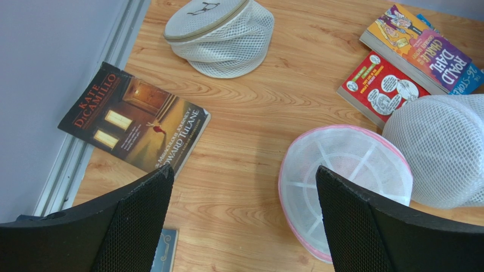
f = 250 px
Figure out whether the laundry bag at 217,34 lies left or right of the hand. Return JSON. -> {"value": "left"}
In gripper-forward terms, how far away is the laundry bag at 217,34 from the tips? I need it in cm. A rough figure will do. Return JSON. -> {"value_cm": 28}
